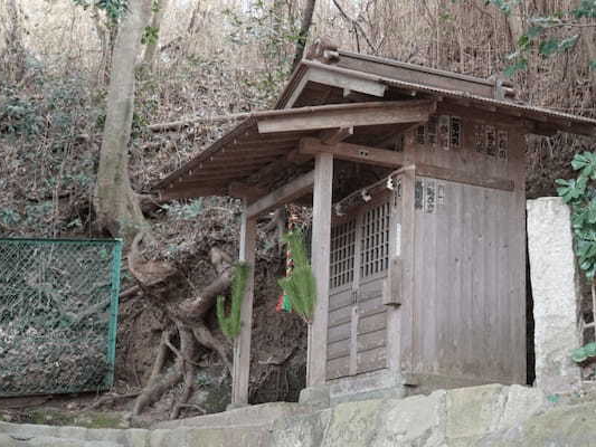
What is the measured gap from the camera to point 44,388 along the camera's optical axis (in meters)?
11.7

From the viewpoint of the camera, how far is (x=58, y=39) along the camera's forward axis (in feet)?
56.9

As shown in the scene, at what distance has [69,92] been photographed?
1547 centimetres

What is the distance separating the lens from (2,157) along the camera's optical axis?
14.8m

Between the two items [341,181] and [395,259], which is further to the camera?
[341,181]

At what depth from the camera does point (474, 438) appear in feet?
16.9

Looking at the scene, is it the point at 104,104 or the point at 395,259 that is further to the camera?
the point at 104,104

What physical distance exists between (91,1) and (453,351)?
1225 cm

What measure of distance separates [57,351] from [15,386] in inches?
30.0

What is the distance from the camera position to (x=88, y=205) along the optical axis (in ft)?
47.9

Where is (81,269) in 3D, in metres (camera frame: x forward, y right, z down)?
(12.83, -3.14, 0.67)

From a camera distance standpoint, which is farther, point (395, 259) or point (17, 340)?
point (17, 340)

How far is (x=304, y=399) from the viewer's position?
7.62 metres

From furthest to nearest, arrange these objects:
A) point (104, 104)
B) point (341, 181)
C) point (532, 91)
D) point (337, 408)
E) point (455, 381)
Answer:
point (104, 104) > point (532, 91) > point (341, 181) > point (455, 381) > point (337, 408)

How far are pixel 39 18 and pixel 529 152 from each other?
1092cm

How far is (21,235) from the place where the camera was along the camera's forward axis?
1408cm

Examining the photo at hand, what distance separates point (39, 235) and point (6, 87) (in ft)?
10.6

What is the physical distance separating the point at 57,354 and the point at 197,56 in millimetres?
7324

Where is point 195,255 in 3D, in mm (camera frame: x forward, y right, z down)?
(11883, -1383, 428)

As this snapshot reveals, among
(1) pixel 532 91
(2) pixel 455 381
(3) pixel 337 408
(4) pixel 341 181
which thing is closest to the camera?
(3) pixel 337 408

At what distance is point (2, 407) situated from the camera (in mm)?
10938

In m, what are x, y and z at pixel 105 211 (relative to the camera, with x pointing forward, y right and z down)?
(13.27, -2.88, -0.18)

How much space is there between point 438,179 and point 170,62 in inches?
395
